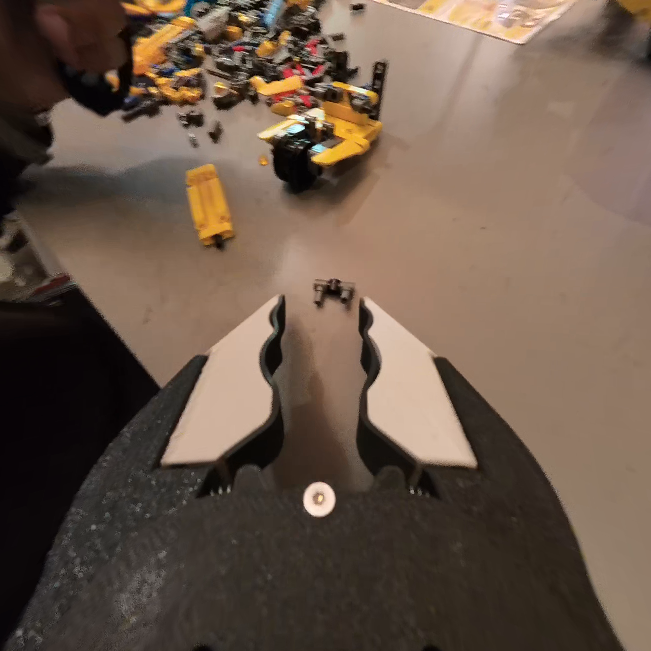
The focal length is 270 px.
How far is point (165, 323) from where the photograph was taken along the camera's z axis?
0.174 metres

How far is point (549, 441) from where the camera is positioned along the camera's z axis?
124 millimetres

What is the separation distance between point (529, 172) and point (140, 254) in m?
0.277

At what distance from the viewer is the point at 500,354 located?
141mm

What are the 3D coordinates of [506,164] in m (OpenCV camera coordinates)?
(0.125, -0.111, 0.188)

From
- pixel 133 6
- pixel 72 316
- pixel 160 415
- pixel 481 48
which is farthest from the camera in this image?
pixel 133 6

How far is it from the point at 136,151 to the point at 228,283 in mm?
181

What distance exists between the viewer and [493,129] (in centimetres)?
20.3

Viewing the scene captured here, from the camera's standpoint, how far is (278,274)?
17.7 centimetres

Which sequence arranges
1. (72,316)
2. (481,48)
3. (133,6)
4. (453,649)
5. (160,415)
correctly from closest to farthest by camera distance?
(453,649)
(160,415)
(72,316)
(481,48)
(133,6)

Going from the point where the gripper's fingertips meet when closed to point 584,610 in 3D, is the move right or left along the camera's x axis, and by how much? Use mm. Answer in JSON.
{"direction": "right", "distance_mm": 40}

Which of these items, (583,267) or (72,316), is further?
(72,316)

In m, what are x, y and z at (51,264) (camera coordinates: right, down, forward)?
(-0.220, -0.049, 0.219)

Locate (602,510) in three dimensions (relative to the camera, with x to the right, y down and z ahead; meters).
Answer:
(0.114, 0.076, 0.112)

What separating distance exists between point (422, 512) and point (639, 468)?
13.5 centimetres

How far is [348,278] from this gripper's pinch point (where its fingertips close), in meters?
0.027

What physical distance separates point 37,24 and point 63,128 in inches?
6.67

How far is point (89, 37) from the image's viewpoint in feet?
0.521

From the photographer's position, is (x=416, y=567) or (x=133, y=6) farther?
(x=133, y=6)

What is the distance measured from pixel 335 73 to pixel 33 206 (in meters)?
0.273

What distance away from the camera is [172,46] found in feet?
0.968

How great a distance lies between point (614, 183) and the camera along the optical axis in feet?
0.561

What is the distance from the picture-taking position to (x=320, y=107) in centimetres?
23.7

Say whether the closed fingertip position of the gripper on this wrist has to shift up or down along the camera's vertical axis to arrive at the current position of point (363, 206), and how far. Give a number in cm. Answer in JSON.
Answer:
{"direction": "up", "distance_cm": 6.8}

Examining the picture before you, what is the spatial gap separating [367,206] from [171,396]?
168 millimetres

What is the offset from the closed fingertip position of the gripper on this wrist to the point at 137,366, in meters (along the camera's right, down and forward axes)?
(-0.117, 0.040, 0.018)
